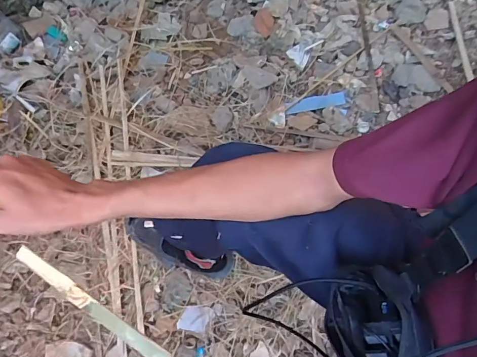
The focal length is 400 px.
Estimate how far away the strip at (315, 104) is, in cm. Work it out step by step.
Endpoints: (286, 111), (345, 100)
Physical size ≈ 18.1 cm
Size in pixels = √((345 - 286)² + (111 - 100)²) = 60 px
Depth = focal length × physical size / size in pixels = 400 × 18.1 / 60 = 120.7 cm
